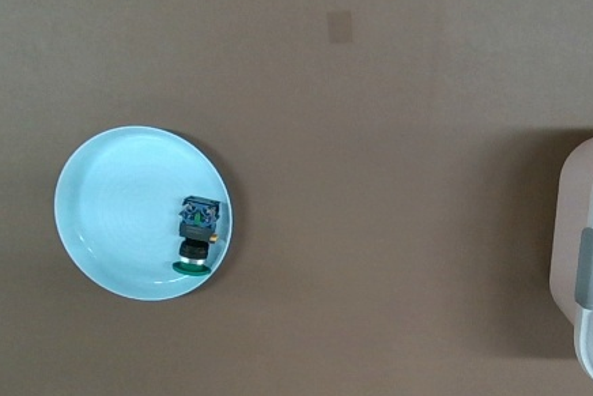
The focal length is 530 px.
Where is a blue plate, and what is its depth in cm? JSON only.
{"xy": [124, 185], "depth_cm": 55.2}
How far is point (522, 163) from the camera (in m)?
0.543
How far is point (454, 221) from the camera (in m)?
0.559
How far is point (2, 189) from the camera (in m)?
0.558
